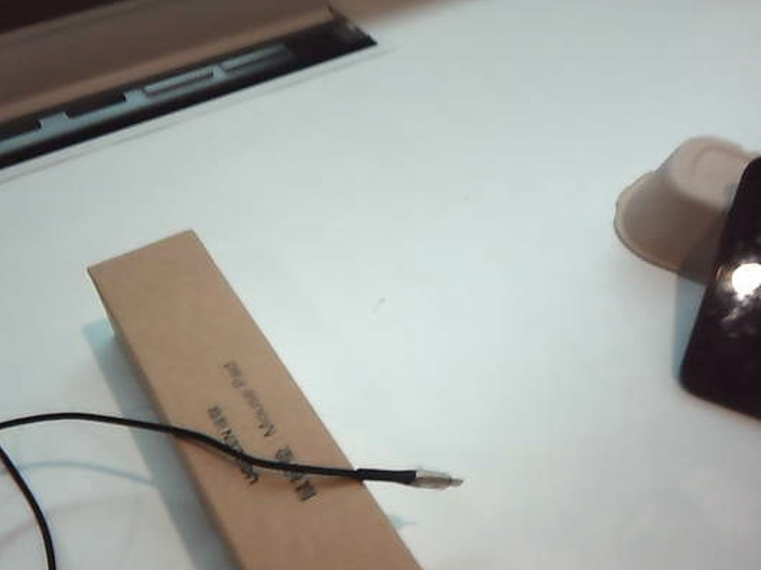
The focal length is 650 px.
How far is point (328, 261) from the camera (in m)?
0.48
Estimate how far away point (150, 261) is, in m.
0.38
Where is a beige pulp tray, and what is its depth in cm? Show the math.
Pixel: (682, 212)
Opposite edges: (651, 263), (703, 138)
Span in the image = √((703 − 651)² + (263 − 138)²) = 135 px
True span ≈ 9.8 cm
Distance from the camera = focal length × true span / span in the image = 650 × 9.8 / 135 = 47.2 cm
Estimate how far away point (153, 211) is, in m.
0.51
